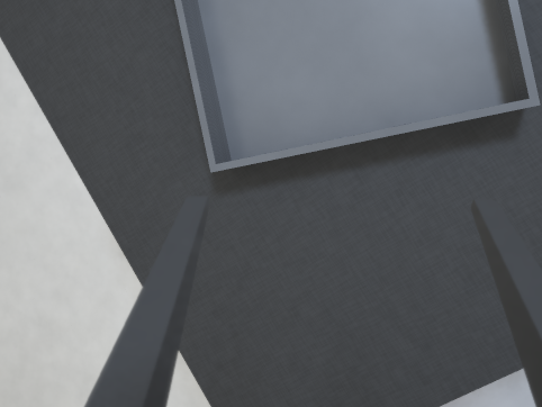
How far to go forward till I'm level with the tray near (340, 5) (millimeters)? 252 mm.
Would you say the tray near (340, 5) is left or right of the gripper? Right.
